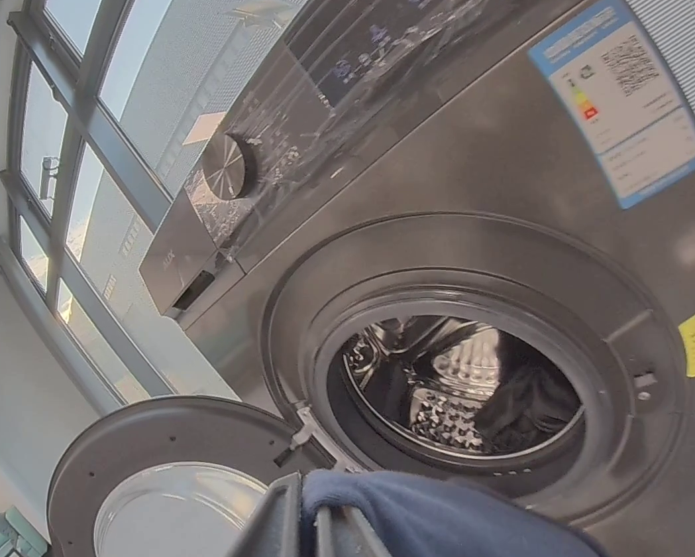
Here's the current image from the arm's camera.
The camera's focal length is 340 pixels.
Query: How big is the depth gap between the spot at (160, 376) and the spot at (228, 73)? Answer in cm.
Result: 142cm.
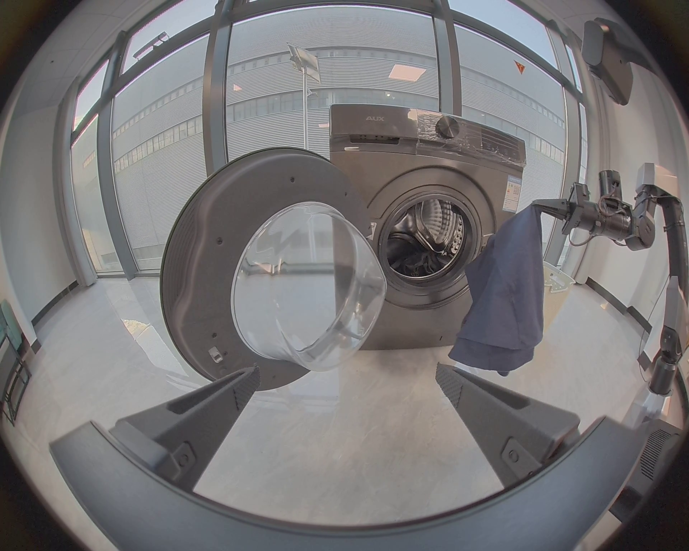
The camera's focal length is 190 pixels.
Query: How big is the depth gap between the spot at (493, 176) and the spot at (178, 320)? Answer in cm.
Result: 24cm.
